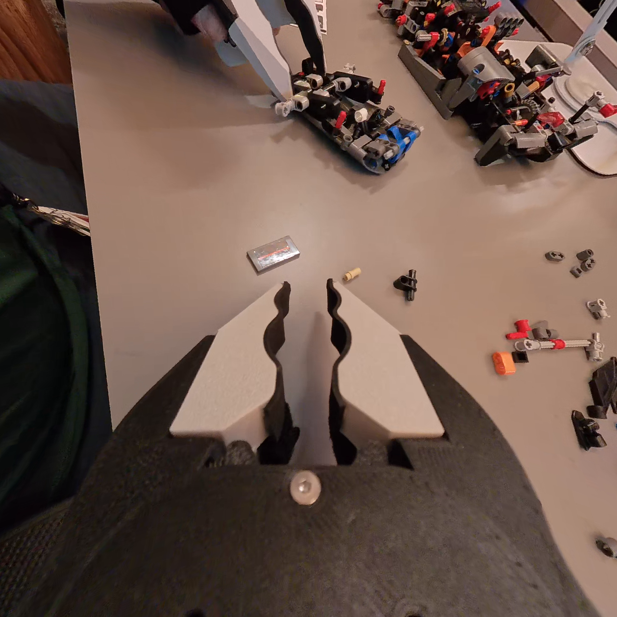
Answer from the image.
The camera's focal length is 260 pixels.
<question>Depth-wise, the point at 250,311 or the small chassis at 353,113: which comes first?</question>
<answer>the point at 250,311</answer>
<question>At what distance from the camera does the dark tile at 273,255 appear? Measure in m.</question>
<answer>0.173 m</answer>
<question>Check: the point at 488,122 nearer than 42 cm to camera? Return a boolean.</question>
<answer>true</answer>
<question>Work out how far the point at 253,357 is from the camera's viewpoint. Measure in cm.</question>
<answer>8.4 cm</answer>
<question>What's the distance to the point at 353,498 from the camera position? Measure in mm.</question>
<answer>48 mm</answer>
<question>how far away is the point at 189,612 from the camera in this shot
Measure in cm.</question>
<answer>3.6 cm</answer>
